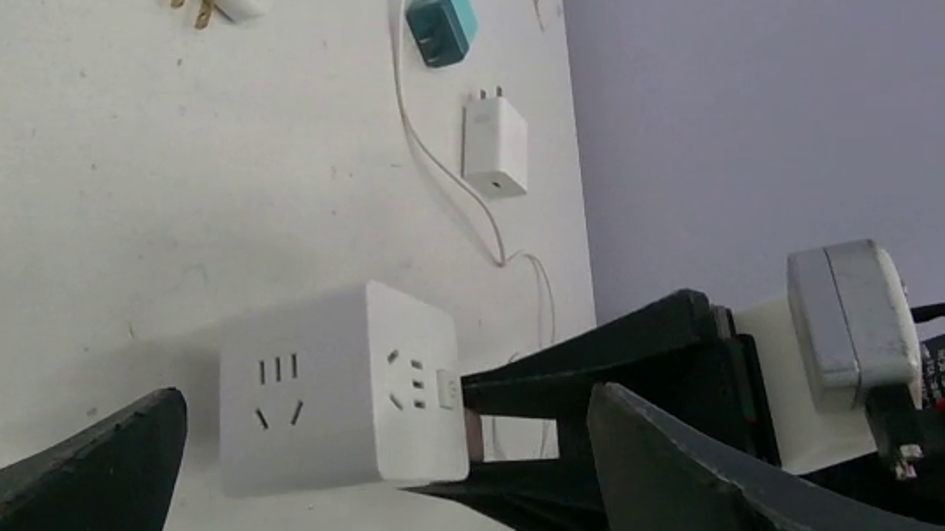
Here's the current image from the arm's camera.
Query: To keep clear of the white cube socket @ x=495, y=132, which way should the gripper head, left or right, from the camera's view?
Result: left
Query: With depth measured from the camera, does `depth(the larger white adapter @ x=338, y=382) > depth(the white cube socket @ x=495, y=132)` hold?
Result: no
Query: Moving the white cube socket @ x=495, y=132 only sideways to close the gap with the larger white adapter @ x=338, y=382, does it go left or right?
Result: left
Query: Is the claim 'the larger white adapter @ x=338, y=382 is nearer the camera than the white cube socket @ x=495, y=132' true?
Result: yes
